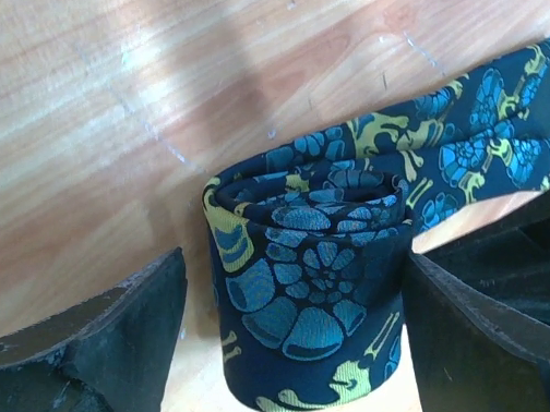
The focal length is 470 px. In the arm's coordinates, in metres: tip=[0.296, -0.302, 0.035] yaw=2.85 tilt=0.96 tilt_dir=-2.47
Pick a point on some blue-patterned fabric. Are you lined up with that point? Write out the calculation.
Blue-patterned fabric: pixel (319, 209)
Where the gripper would land if lowered vertically: (293, 261)
Gap right in the image ~ -0.005 m (as if seen from straight overhead; perspective puts the point's pixel right of the landing spot)
Gap up in the image ~ 0.019 m
Image right, in the arm's axes = (cos(yaw), sin(yaw)) = (cos(2.85), sin(2.85)) = (-0.958, 0.287)
Image up, in the arm's axes = (-sin(yaw), cos(yaw)) = (-0.287, -0.958)
Move = gap right * image right + gap up * image up = -0.005 * (-0.958, 0.287) + 0.019 * (-0.287, -0.958) = (-0.001, -0.020) m
Goal = tip + move = (0.296, -0.302) + (-0.001, -0.020) = (0.295, -0.322) m
Length of the move = sqrt((-0.001)**2 + (-0.020)**2) = 0.02002 m
Lined up (within 0.02 m)? 0.02002 >= 0.02, so no
